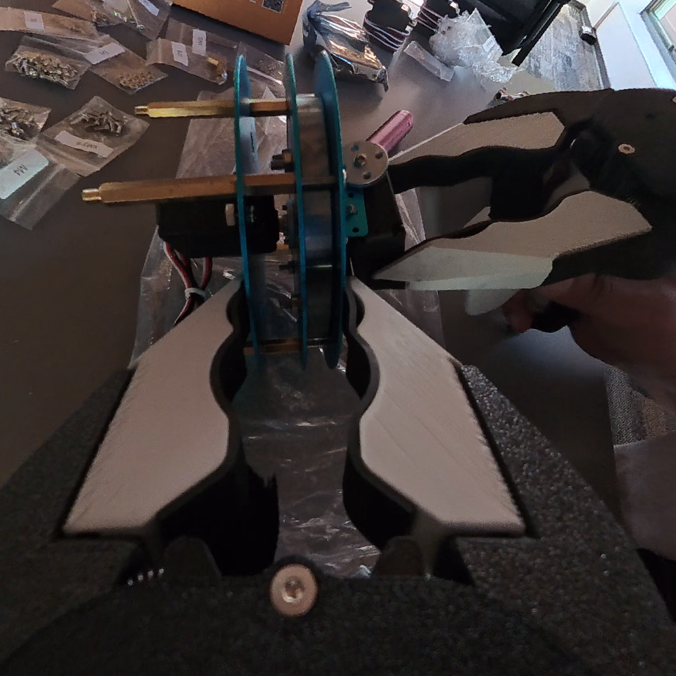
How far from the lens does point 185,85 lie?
282mm

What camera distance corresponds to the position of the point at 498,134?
186 millimetres

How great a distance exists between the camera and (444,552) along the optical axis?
0.220 feet

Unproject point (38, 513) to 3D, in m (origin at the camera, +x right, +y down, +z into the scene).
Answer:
(-0.046, 0.027, 0.061)

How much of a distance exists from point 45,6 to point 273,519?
368 mm

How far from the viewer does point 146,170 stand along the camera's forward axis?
23.0 centimetres

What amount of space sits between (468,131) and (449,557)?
0.179 m

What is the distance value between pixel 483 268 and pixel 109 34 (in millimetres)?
315

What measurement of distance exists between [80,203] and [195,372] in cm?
17.1

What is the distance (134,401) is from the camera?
0.081 metres

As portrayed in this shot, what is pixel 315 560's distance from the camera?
0.562 feet

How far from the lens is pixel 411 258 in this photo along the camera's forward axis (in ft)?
0.525

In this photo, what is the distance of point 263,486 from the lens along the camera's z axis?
6.90 inches

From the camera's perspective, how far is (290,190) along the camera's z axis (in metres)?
0.118

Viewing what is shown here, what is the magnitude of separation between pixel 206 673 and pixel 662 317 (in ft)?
0.814

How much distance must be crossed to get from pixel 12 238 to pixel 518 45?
7.720 feet

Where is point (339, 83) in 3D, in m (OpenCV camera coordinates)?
(-0.001, -0.230, 0.370)

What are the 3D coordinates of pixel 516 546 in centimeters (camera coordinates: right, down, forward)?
(2.5, 3.0, 6.5)
